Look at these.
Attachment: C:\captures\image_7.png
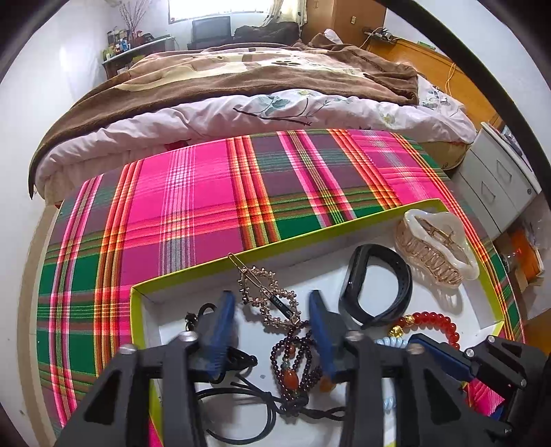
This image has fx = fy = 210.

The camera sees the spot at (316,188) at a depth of 20 cm.
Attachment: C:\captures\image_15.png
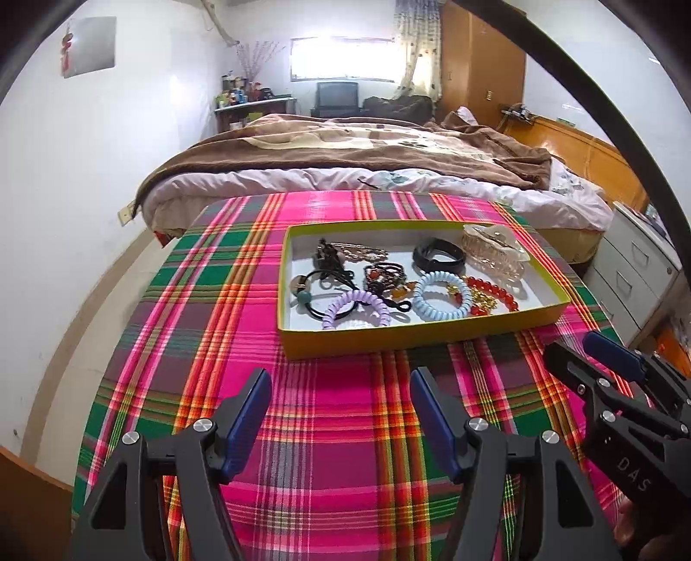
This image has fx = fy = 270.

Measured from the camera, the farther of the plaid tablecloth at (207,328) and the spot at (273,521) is the plaid tablecloth at (207,328).
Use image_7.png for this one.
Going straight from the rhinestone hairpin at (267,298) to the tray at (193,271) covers 5 cm.
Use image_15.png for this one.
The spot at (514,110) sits 134 cm from the camera.
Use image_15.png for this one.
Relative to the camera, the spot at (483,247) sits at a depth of 27 cm.
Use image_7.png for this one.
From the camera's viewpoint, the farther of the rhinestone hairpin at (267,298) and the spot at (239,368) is the rhinestone hairpin at (267,298).
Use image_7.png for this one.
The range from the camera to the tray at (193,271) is 12 cm.
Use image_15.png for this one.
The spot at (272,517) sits 11 cm from the camera.
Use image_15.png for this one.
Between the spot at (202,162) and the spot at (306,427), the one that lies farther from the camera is the spot at (202,162).
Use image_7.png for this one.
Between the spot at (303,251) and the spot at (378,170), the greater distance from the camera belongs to the spot at (378,170).
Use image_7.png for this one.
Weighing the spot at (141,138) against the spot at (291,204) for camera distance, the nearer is the spot at (291,204).
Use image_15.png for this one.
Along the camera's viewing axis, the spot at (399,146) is 92 cm out.
